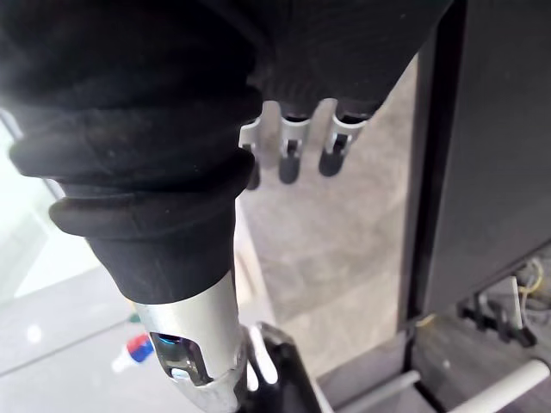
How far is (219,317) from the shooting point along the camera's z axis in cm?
7.4

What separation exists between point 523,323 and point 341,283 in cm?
91.2

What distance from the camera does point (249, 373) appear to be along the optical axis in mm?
176

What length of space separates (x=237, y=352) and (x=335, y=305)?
21.4 cm

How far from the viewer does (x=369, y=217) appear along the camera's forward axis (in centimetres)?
23.7

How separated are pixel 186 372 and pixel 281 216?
0.460 ft

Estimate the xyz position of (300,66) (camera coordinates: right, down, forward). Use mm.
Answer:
(9, -40, 69)

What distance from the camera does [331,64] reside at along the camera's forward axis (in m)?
0.069

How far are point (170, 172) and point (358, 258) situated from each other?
236 millimetres

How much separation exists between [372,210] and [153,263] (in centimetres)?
21.2

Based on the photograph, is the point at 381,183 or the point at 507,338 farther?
the point at 507,338

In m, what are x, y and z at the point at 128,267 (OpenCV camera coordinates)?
(-0.033, 0.011, 0.061)

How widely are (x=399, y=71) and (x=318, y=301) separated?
0.743 feet

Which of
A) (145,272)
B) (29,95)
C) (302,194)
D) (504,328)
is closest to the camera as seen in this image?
(29,95)

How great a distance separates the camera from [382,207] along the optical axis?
0.238 metres

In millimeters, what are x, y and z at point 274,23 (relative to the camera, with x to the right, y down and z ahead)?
(1, -40, 53)

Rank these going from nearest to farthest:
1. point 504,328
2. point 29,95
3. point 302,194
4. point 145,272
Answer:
point 29,95, point 145,272, point 302,194, point 504,328

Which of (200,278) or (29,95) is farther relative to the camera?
(200,278)

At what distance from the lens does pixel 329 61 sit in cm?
6.8

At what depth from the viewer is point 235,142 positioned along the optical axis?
0.198ft

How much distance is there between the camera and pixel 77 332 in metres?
0.765

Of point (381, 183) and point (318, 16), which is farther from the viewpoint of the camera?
point (381, 183)

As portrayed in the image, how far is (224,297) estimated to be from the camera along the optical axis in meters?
0.074
